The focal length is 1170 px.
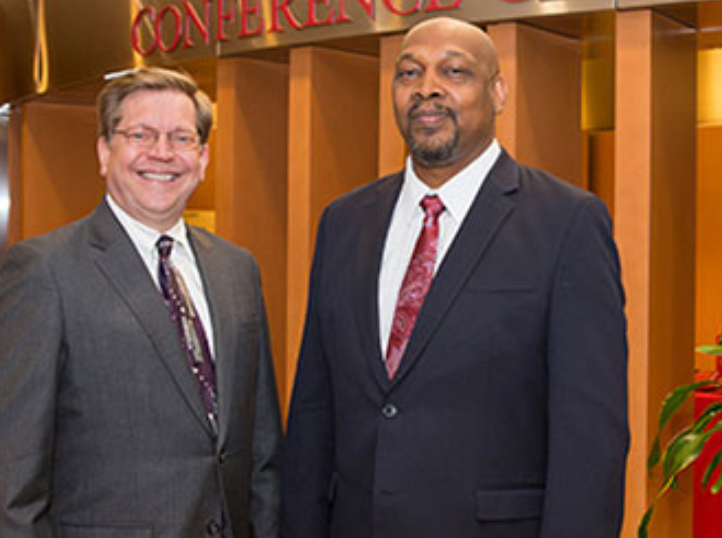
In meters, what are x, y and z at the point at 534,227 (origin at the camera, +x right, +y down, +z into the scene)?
(0.29, -0.07, 1.95)

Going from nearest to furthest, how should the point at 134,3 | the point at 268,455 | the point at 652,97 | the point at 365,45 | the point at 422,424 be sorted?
the point at 422,424 < the point at 268,455 < the point at 652,97 < the point at 365,45 < the point at 134,3

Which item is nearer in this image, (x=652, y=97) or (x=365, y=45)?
(x=652, y=97)

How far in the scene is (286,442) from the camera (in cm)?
218

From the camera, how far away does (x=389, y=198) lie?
2.13m

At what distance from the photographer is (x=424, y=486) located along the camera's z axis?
75.9 inches

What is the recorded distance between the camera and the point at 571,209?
195cm

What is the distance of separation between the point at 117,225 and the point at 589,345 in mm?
851

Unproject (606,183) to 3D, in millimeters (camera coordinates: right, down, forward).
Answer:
(1472, -513, 6951)

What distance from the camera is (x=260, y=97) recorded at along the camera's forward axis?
4.39m

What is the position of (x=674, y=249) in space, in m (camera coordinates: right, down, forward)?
(0.93, -0.06, 3.45)

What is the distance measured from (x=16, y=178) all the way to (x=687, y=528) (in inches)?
180

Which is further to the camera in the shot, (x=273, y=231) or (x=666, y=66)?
(x=273, y=231)

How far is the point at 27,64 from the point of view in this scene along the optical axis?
19.3 feet

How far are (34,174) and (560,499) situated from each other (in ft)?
16.7

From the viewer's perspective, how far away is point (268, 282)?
454cm

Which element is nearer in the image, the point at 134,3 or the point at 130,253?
the point at 130,253

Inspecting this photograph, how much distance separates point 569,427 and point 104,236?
2.84ft

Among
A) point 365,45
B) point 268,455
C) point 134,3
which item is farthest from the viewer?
point 134,3

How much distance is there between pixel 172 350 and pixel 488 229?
1.90ft

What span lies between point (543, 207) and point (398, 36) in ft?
6.21

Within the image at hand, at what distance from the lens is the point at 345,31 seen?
3.79m

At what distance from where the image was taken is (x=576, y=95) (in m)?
3.76
